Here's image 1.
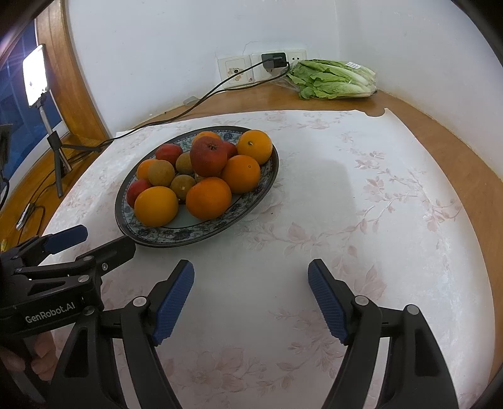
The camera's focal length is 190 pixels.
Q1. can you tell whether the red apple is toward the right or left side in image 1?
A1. left

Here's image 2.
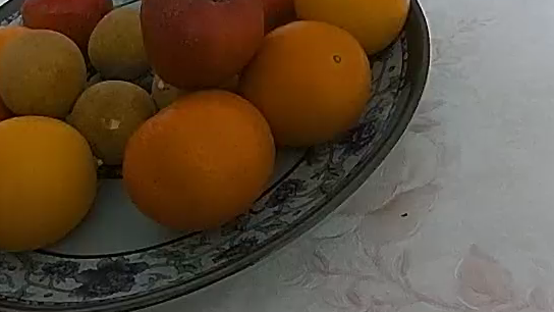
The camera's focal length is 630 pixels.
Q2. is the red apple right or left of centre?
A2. left

